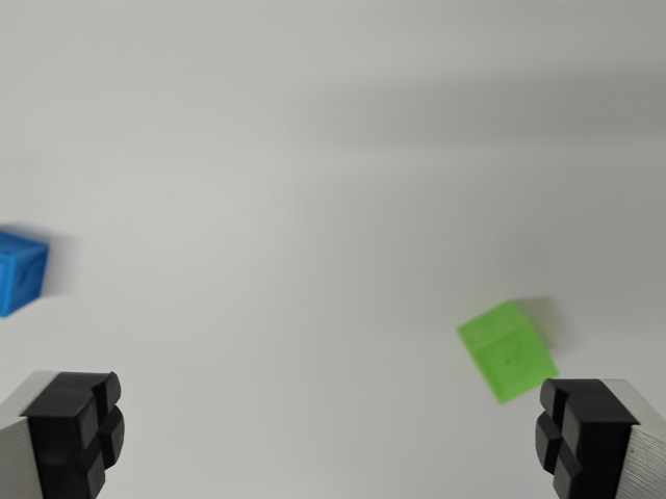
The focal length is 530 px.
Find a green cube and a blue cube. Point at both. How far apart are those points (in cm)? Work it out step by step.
Green cube: pixel (503, 342), depth: about 42.5 cm
Blue cube: pixel (24, 255), depth: about 43.5 cm
Offset across the image: about 39.6 cm
Depth offset = 43.5 - 42.5 = 1.0 cm
Distance = sqrt(offset across the image^2 + depth offset^2) = sqrt(39.6^2 + 1.0^2) = 39.6 cm
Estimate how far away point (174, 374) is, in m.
0.492
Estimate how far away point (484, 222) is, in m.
0.456
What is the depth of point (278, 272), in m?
0.470
